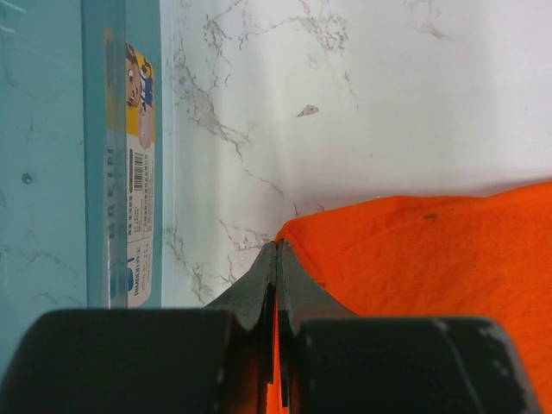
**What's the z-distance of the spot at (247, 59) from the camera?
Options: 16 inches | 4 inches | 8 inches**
8 inches

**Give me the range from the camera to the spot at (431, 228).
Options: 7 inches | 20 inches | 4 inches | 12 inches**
7 inches

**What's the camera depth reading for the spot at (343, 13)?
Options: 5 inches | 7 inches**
7 inches

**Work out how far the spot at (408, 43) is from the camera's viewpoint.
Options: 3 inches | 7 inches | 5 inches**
7 inches

